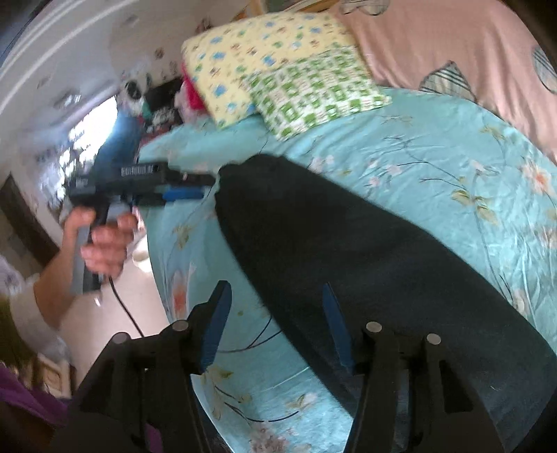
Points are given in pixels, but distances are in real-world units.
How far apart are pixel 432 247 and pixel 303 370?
0.522 ft

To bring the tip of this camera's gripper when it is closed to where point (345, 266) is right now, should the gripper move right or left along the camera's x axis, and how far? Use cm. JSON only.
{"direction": "right", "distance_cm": 6.1}

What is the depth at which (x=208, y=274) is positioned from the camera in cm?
23.0

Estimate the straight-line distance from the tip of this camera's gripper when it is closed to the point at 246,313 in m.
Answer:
0.08

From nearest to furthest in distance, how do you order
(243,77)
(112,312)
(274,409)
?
(274,409) → (243,77) → (112,312)

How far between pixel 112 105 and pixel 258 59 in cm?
291.1

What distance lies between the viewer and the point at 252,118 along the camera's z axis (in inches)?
22.59

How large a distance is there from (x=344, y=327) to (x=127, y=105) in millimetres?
3203

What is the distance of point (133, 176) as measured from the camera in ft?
0.58

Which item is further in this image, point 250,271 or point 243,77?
point 243,77

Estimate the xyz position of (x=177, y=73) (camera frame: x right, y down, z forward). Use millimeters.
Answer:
(-1300, -2051, 2020)

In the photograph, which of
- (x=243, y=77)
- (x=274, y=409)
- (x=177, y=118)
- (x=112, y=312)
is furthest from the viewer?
(x=177, y=118)

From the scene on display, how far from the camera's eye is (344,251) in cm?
19.6

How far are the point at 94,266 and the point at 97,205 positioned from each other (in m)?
0.07

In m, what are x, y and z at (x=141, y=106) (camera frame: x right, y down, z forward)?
(-1.733, -1.579, 2.001)

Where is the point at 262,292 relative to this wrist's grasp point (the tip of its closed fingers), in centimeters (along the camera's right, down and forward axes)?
(-1.5, 2.3, 6.9)

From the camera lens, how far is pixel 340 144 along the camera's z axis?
1.209ft

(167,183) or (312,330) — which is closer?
(312,330)

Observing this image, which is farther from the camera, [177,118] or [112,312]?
[177,118]

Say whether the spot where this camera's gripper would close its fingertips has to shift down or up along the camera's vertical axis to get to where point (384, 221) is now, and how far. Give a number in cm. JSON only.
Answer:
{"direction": "up", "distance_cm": 4.5}

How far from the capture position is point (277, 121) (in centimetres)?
46.2

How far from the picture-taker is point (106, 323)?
1.19 m

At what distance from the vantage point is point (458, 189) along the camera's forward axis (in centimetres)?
21.1

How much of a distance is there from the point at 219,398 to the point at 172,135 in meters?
0.63

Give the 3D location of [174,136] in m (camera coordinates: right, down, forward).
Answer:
(-0.291, -0.266, 0.522)

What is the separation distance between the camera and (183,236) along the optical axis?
29.7cm

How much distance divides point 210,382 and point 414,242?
8.92 inches
